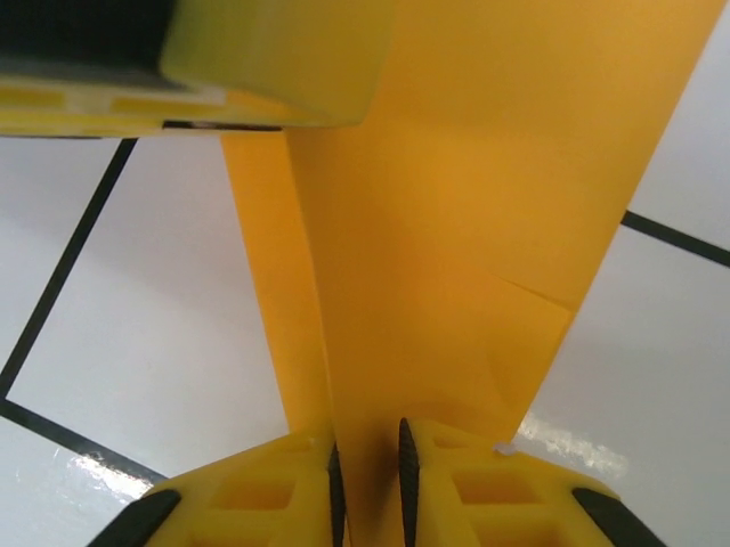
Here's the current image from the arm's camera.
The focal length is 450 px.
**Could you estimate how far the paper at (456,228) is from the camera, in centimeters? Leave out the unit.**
10.4

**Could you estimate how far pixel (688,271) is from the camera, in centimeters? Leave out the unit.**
10.5

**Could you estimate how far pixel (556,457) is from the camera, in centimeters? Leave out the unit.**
10.1

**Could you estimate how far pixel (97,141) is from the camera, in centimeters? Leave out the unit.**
11.3

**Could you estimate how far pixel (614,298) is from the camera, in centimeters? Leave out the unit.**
10.5

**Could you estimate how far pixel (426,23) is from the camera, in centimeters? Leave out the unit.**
11.0

